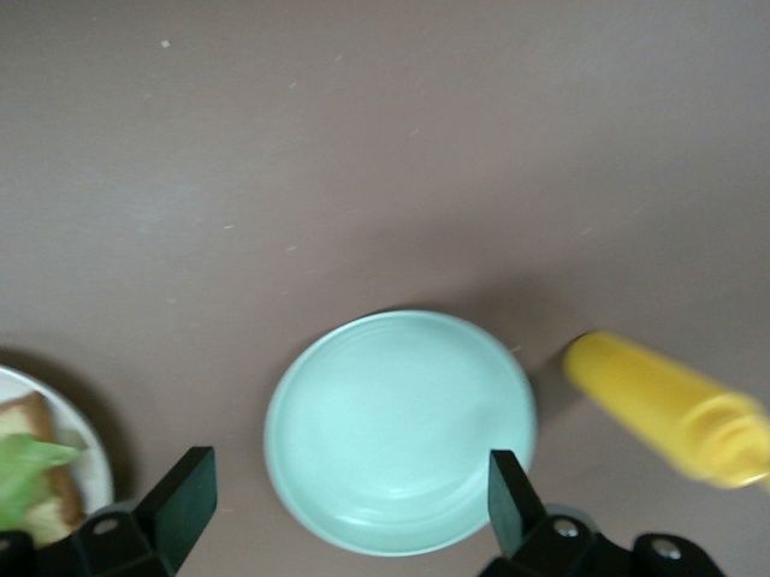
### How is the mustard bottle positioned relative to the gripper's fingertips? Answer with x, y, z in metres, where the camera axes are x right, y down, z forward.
(0.172, 0.010, 0.067)

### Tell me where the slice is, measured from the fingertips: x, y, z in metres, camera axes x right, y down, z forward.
(-0.234, 0.108, 0.178)

